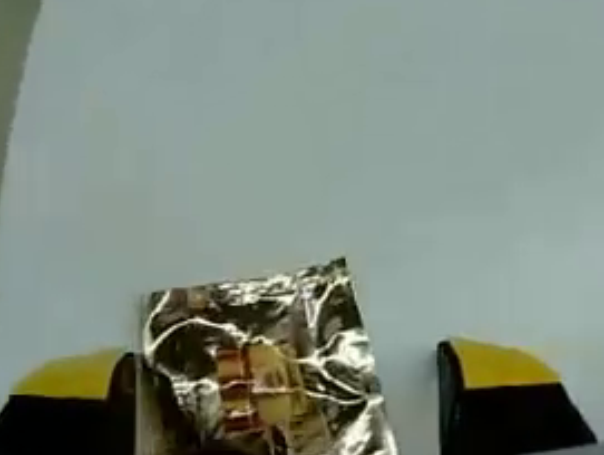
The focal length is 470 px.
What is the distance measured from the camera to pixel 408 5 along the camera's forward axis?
208 mm

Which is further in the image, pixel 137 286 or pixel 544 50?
pixel 544 50

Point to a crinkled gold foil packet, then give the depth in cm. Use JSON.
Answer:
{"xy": [266, 380], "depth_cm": 12.1}

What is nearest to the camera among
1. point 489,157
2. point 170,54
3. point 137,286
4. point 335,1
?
point 137,286

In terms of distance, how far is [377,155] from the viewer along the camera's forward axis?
16.1 centimetres

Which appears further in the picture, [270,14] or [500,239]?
[270,14]

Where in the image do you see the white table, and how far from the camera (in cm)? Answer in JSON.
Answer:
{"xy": [437, 65], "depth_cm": 18.5}

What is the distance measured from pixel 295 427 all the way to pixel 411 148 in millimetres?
101

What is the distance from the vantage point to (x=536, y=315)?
13.0 cm

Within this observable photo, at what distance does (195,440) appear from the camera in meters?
0.112

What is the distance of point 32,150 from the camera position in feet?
0.520

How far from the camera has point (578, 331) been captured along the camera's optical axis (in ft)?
0.417

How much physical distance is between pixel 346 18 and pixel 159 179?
11.5 cm

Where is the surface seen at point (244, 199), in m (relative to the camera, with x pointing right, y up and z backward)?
(-0.019, 0.009, -0.151)

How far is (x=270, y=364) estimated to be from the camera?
4.88 inches

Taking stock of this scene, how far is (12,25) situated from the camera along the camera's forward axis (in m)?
1.337

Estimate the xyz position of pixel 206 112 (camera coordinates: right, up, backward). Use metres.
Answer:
(-0.036, 0.042, -0.169)

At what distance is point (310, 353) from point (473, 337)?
47 millimetres

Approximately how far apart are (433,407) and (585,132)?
0.128 m
